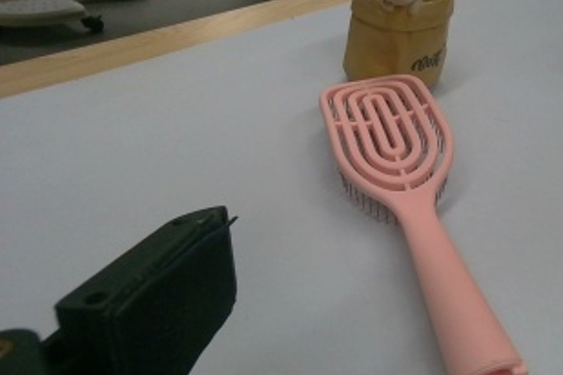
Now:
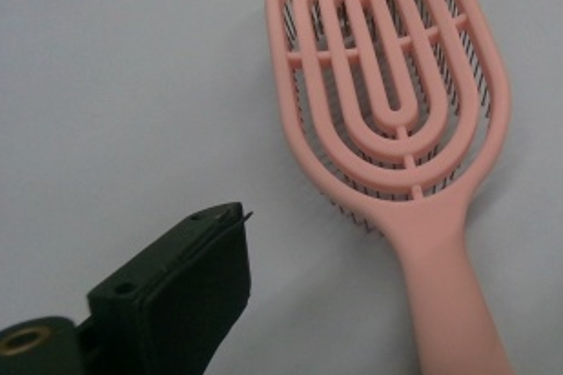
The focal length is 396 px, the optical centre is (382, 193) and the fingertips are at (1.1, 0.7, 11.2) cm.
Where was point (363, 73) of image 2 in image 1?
[375, 132]
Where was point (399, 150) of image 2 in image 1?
[397, 166]
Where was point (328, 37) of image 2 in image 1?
[355, 116]
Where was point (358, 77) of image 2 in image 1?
[372, 134]
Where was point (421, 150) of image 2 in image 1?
[408, 166]
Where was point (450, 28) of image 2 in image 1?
[420, 110]
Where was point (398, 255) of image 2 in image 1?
[399, 221]
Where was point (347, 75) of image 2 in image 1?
[366, 133]
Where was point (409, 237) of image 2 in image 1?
[406, 208]
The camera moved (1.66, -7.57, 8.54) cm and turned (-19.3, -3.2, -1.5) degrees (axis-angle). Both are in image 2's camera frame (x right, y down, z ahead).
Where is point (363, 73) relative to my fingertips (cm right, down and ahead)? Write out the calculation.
In image 1: (375, 132)
Lens distortion: small
Without the rotation = (375, 132) rotated by (19.3, 3.2, 1.5) degrees = (402, -18)
Disparity in y = -18 − 73 = -91 px
Pixels from centre = -18 − 193 = -211 px
Depth = (focal length × move down − pixels from centre × move ahead) / disparity = (396 × (-7.57) − (-211) × 8.54) / (-91) = (-2997.72 − (-1801.94)) / (-91) = -1195.78 / (-91) = 13.1 cm
Right of the camera = (x − centre x) × depth / focal length = (363 − 382) × 13.1 / 396 = -0.6 cm
Down from the camera = (y − centre y) × depth / focal length = (73 − 193) × 13.1 / 396 = -4.0 cm
Offset = (right, down, depth) − fingertips = (-0.6, -4.0, 13.1) − (1.1, 0.7, 11.2) = (-1.7, -4.7, 1.9) cm
Between the fingers? no
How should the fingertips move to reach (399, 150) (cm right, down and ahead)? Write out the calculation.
In image 1: (397, 166)
Lens distortion: small
Without the rotation = (397, 166) rotated by (19.3, 3.2, 1.5) degrees = (424, 24)
Disparity in y = 24 − 150 = -126 px
Pixels from centre = 24 − 193 = -169 px
Depth = (focal length × move down − pixels from centre × move ahead) / disparity = (396 × (-7.57) − (-169) × 8.54) / (-126) = (-2997.72 − (-1443.26)) / (-126) = -1554.46 / (-126) = 12.3 cm
Right of the camera = (x − centre x) × depth / focal length = (399 − 382) × 12.3 / 396 = 0.5 cm
Down from the camera = (y − centre y) × depth / focal length = (150 − 193) × 12.3 / 396 = -1.3 cm
Offset = (right, down, depth) − fingertips = (0.5, -1.3, 12.3) − (1.1, 0.7, 11.2) = (-0.6, -2.0, 1.1) cm
Between the fingers? no
